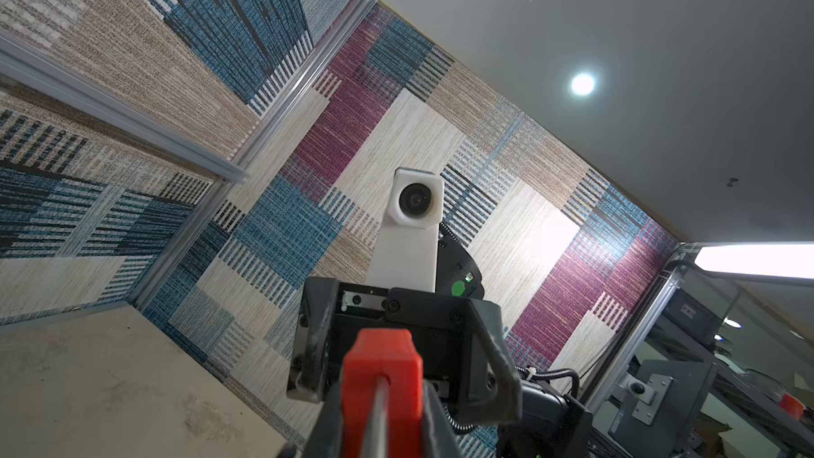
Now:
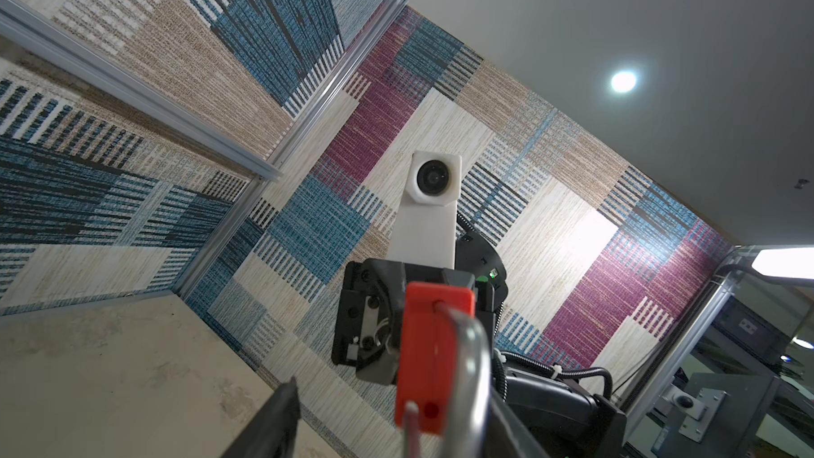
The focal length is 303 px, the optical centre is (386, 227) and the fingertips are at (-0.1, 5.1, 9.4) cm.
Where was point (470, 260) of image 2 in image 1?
[447, 266]
